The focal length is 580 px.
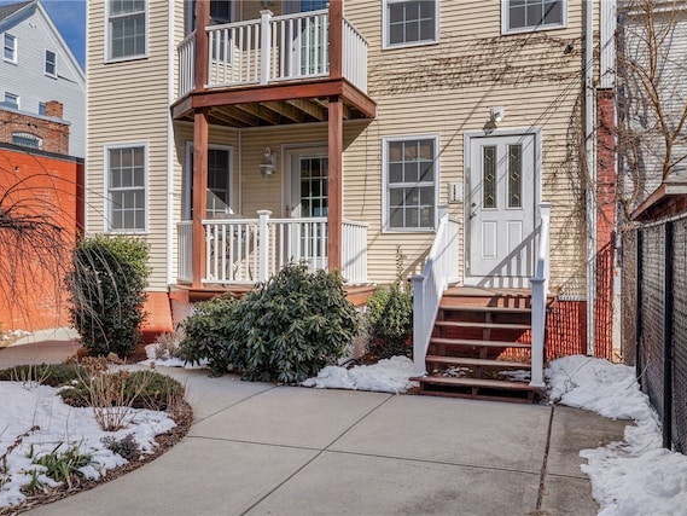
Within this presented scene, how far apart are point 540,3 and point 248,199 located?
573cm

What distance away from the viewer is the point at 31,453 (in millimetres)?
3924

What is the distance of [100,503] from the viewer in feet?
11.4

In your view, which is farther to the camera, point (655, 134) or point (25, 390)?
point (655, 134)

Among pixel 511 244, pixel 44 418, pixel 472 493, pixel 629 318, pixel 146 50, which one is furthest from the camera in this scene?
pixel 146 50

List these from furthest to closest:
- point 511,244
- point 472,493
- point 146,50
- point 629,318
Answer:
point 146,50 > point 511,244 > point 629,318 > point 472,493

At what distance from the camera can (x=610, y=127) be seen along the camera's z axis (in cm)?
835

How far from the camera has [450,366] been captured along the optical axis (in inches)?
299

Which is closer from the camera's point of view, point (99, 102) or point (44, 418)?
point (44, 418)

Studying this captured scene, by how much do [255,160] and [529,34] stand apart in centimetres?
497

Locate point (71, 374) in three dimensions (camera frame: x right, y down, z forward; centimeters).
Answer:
(-290, 124, 625)

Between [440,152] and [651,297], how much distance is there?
4.56 m

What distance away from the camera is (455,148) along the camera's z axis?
9.12 m

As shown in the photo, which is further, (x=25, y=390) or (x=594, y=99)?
(x=594, y=99)

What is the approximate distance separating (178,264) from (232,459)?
6.47 meters

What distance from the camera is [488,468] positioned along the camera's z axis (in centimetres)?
408

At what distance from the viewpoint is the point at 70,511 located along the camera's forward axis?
3.37m

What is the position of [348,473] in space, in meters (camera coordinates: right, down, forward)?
(0.03, 1.47, 3.98)

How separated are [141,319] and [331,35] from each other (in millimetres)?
5070

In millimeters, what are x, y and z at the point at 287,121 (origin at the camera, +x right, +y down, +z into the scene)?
(-968, -2379, 10164)

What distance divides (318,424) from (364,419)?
448 millimetres

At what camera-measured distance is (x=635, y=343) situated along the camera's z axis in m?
6.23

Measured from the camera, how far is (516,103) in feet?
29.0
